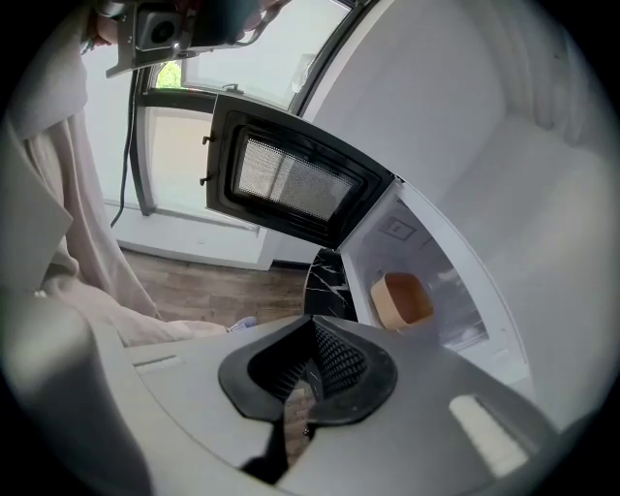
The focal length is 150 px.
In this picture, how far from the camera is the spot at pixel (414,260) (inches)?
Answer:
16.9in from the camera.
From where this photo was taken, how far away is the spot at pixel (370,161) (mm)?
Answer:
221mm.
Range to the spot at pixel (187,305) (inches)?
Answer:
I'd estimate 25.4in.
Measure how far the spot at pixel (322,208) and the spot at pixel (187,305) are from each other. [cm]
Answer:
I'd say 89.9cm.
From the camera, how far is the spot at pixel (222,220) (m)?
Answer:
Somewhere near 0.991m.
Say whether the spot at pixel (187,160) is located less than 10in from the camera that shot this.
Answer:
Nope.
